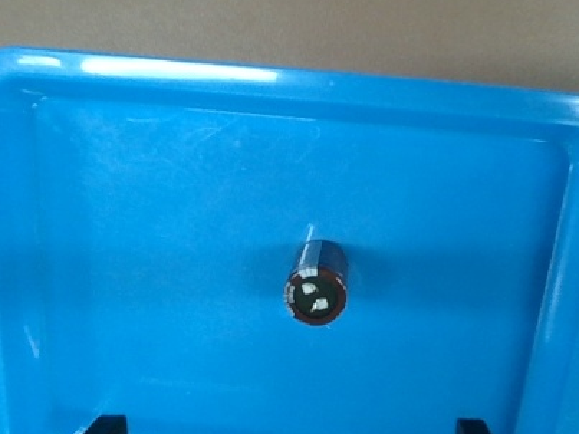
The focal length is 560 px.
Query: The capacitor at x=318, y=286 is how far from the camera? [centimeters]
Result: 26.1 centimeters
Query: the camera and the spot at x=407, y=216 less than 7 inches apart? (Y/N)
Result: N
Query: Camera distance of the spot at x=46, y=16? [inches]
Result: 11.5 inches
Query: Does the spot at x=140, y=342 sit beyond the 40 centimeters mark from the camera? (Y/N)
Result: N
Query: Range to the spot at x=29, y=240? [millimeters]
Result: 319 millimeters
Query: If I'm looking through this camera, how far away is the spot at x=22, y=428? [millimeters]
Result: 334 millimeters
